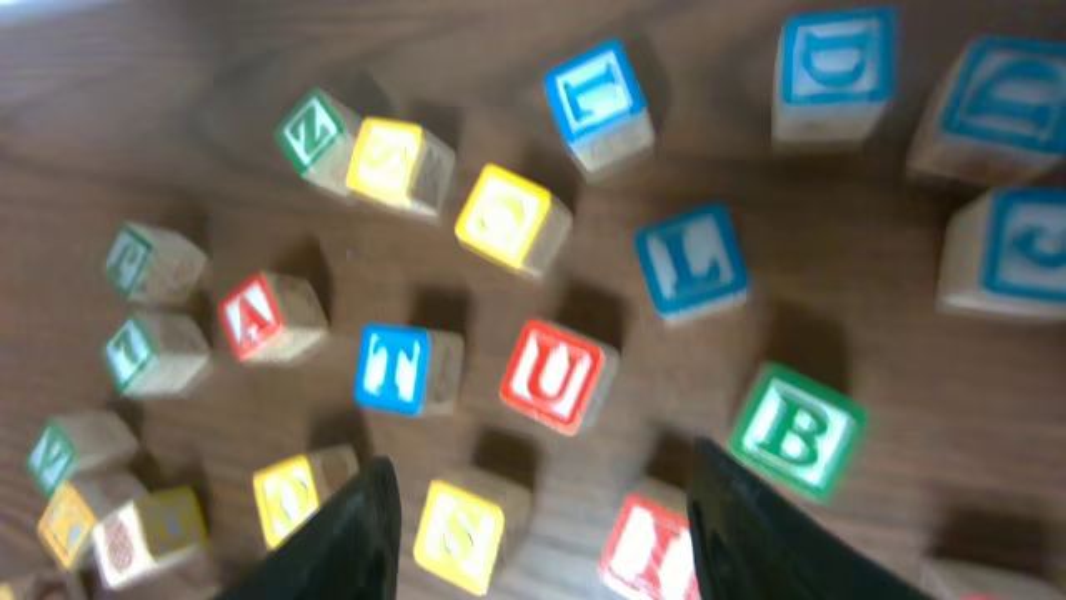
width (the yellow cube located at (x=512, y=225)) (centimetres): 4.0
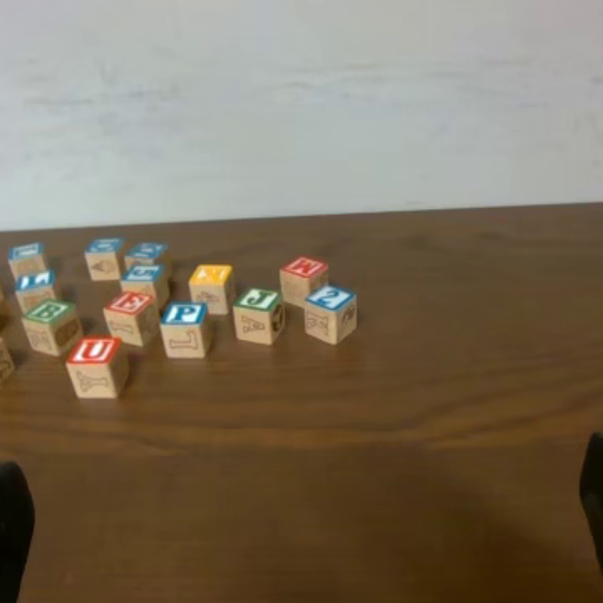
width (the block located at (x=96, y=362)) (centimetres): 3.9
